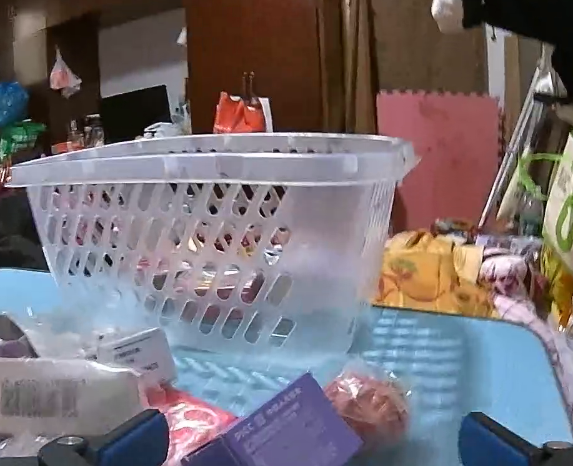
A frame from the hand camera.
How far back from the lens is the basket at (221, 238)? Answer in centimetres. 25.8 cm
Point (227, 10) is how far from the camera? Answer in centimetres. 237.7 cm
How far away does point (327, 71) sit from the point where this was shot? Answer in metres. 2.384 m
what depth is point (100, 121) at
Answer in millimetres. 3120 mm
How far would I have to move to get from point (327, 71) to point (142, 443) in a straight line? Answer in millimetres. 2470 mm
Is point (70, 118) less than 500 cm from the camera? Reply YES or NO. YES
